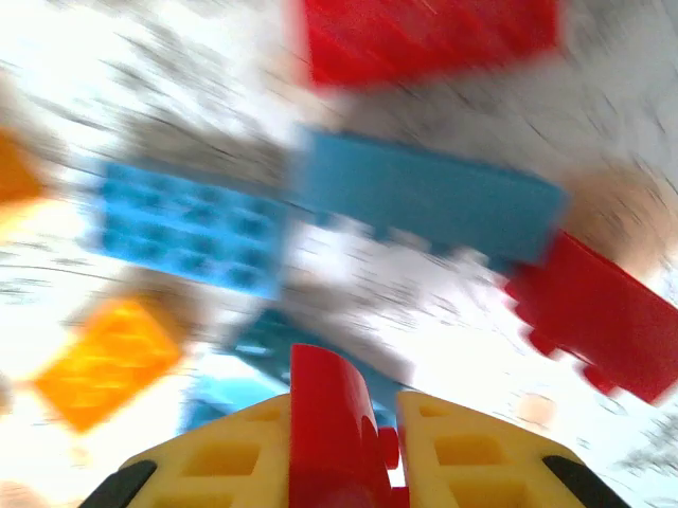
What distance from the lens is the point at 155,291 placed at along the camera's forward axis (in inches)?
6.23

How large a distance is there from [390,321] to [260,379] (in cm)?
4.9

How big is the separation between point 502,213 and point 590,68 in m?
0.053

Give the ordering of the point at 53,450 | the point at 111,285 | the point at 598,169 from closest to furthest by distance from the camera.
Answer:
the point at 598,169 → the point at 111,285 → the point at 53,450

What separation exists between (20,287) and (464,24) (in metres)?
0.191

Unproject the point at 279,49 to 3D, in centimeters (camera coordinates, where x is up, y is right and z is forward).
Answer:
(6.2, -1.9, 12.5)

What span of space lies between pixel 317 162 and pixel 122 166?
65mm

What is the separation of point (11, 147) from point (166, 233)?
0.074 m

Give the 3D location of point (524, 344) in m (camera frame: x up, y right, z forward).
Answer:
(-0.030, 0.061, 0.138)

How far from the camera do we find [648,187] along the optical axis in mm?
118

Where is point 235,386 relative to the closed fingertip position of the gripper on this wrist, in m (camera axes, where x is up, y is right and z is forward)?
(-0.005, -0.033, 0.032)

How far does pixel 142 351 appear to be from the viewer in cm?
14.2

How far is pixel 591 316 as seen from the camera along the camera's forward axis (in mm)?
99

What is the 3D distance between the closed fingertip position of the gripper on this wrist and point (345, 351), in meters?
0.058

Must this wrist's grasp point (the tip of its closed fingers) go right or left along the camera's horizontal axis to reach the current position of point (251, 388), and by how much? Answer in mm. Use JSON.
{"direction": "left", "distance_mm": 28}

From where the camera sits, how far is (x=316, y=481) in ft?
0.194

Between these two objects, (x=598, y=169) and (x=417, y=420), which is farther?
(x=598, y=169)

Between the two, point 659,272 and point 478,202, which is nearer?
point 478,202

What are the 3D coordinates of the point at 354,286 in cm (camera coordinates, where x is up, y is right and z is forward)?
(-1.1, 0.4, 14.3)

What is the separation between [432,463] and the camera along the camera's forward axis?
62 mm

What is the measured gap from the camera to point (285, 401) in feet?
0.275

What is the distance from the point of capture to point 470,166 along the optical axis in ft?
0.323

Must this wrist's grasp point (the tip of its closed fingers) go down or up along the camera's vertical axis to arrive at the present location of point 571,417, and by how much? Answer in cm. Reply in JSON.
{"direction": "down", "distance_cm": 2.2}

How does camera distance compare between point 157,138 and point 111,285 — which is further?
point 111,285

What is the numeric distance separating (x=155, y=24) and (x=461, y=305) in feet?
0.439

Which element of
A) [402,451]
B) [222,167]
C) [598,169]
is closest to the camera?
[402,451]

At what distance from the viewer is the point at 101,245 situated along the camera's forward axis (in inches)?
5.19
